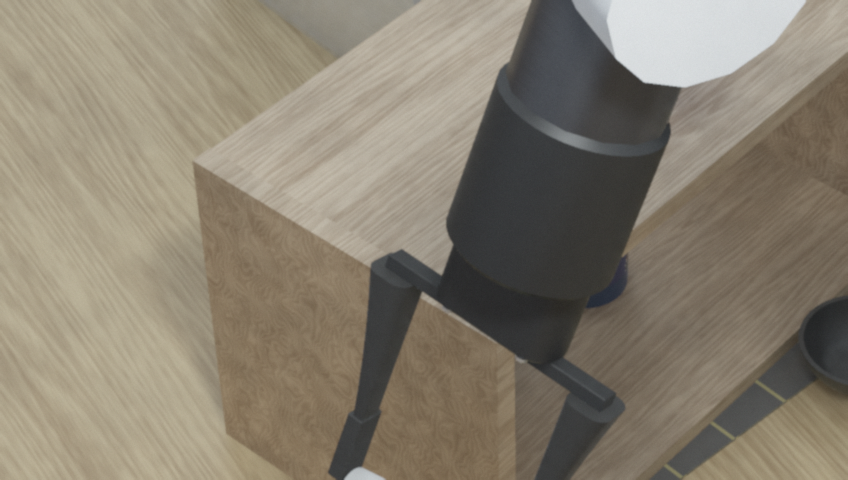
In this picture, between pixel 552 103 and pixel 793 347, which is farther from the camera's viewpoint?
pixel 793 347

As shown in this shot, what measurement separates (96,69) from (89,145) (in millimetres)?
84

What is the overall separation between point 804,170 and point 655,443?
0.265m

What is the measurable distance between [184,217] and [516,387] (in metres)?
0.279

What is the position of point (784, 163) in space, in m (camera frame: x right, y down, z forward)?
(0.240, -0.051, 1.660)

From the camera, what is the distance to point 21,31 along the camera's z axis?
1.813 m

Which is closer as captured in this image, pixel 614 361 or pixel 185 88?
pixel 614 361

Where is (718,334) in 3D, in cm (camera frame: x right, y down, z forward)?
(18.2, 5.9, 154.4)

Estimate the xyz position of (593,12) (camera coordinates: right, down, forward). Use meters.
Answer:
(0.054, -0.073, 0.799)

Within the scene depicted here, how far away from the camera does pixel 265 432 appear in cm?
147.7

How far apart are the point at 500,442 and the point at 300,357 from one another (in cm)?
15.0

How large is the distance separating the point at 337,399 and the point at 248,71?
0.436m

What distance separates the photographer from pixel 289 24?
1809 millimetres

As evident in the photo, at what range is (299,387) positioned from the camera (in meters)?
1.419

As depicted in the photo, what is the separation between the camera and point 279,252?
135.3 centimetres

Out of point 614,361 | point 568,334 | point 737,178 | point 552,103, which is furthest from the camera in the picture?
point 737,178

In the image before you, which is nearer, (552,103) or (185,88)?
(552,103)

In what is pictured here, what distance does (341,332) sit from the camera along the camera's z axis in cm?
135.3

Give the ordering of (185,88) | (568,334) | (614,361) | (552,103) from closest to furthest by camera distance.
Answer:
(552,103) → (568,334) → (614,361) → (185,88)

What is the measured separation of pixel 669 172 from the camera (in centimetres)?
134.6

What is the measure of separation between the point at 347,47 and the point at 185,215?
0.175 m

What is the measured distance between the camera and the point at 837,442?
1.493 meters

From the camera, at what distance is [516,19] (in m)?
1.448
